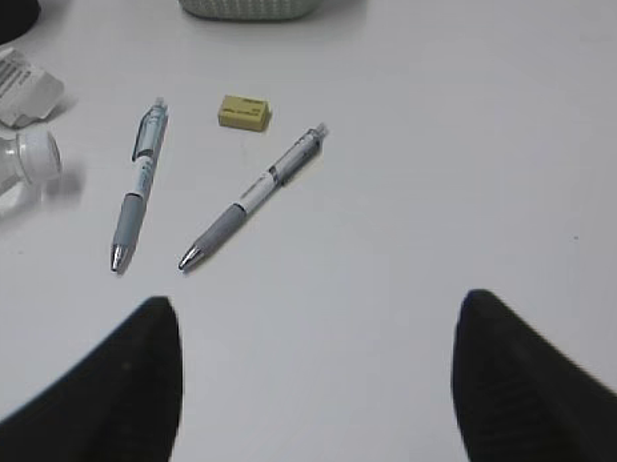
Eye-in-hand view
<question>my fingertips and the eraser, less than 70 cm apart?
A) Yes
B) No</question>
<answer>A) Yes</answer>
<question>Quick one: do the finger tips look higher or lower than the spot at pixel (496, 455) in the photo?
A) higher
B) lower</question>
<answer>A) higher</answer>
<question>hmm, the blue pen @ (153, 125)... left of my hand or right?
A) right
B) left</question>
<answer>B) left</answer>
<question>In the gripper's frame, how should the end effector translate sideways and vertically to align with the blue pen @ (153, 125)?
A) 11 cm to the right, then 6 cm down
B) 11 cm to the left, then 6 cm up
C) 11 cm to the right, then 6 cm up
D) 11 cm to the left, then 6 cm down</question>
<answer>D) 11 cm to the left, then 6 cm down</answer>
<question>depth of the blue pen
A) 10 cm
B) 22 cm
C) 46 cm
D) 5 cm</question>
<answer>C) 46 cm</answer>
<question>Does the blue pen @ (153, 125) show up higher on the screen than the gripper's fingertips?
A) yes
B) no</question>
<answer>A) yes</answer>
